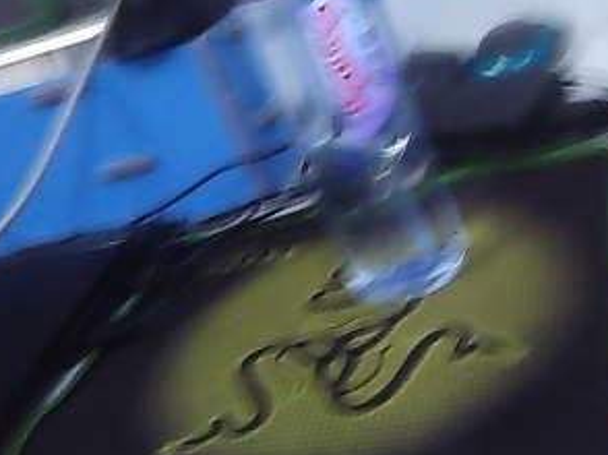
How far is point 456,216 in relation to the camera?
1.605ft

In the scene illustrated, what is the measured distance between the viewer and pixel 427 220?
0.439 meters

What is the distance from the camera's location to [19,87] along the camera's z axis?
0.625 m

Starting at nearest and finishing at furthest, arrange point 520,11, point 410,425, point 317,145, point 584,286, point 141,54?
point 410,425 < point 584,286 < point 317,145 < point 141,54 < point 520,11

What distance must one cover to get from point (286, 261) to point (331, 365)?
12.2 centimetres

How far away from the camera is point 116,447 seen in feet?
1.381

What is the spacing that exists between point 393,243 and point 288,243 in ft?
0.377

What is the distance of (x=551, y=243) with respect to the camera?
42.9 centimetres

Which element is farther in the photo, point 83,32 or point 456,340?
point 83,32

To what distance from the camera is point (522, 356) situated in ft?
1.208

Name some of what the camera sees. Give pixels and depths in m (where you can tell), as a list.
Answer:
- mineral water bottle (348, 104)
- green-edged mouse mat (329, 375): 0.408 m

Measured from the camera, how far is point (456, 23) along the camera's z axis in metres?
0.718

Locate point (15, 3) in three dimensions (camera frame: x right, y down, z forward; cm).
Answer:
(-24.7, -19.2, 81.8)

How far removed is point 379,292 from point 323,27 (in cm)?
13.3

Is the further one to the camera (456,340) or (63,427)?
(63,427)

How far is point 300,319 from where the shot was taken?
0.460 meters

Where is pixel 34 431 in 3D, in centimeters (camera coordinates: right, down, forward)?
(-13.1, 9.9, 45.8)

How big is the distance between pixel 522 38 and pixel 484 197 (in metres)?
0.183
